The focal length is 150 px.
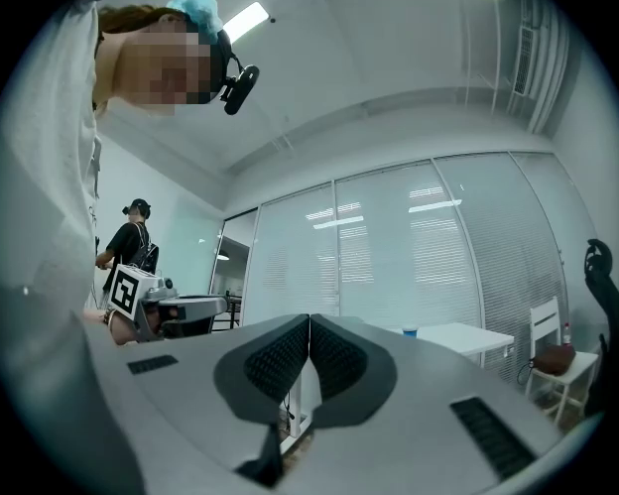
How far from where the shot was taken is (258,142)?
2.085 meters

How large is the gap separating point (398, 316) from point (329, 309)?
53.2cm

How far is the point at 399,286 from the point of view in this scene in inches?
39.80

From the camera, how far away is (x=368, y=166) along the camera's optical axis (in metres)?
1.438

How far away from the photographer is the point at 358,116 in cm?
173.9

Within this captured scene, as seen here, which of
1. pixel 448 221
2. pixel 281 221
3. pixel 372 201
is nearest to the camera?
pixel 448 221

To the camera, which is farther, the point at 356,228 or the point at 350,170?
the point at 350,170

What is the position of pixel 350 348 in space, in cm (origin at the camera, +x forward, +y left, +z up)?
(6.9, -2.1, -5.3)

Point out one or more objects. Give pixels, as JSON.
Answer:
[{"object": "cup", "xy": [411, 332]}]

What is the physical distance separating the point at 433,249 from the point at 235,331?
1.330 m

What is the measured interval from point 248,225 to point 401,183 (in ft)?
6.928

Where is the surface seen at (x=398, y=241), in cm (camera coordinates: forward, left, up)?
(111.1, -72.2, 4.3)

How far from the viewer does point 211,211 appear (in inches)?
90.92

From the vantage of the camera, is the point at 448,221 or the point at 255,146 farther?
the point at 255,146

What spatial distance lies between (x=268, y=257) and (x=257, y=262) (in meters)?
0.173

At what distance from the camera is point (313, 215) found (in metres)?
1.572

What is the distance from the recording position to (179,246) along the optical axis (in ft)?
5.982

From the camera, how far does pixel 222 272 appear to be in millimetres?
2399
